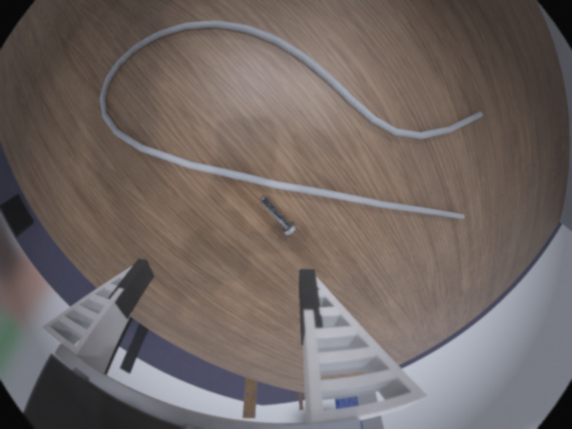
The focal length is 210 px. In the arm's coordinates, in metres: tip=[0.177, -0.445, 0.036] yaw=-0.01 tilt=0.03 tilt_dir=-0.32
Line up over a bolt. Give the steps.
Bolt: pixel (276, 211)
Going straight down, the gripper lands at: (241, 207)
Offset right in the image: about 0.027 m
Offset up in the image: about 0.000 m
Image right, in the arm's axes = (cos(yaw), sin(yaw)) = (cos(-0.01), sin(-0.01)) = (1.000, -0.010)
Image up, in the arm's axes = (-sin(yaw), cos(yaw)) = (0.010, 1.000)
Move = offset right * image right + offset up * image up = 0.027 * (1.000, -0.010) + 0.000 * (0.010, 1.000) = (0.027, 0.000) m
Target = tip + move = (0.177, -0.445) + (0.027, 0.000) = (0.204, -0.445) m
Length of the move = sqrt(0.027^2 + 0.000^2) = 0.027 m
Already lined up (within 0.02 m)? 0.027 >= 0.02, so no
